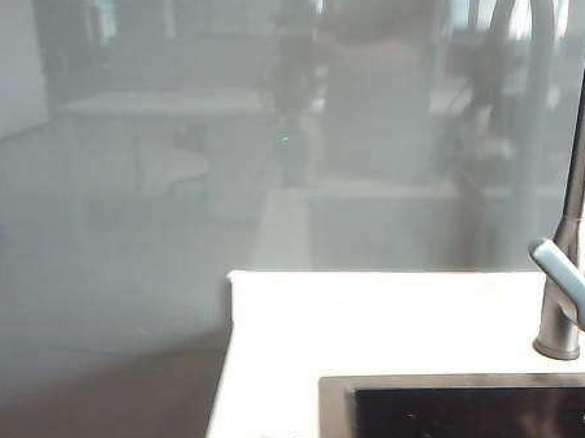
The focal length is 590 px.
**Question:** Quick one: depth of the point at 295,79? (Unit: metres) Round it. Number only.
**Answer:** 0.59

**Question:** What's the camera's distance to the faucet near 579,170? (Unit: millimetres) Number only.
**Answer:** 544

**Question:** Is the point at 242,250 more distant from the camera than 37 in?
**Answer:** no

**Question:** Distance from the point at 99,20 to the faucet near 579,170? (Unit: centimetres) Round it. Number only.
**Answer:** 48

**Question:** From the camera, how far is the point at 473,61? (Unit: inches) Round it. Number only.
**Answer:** 23

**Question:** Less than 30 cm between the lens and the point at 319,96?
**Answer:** no

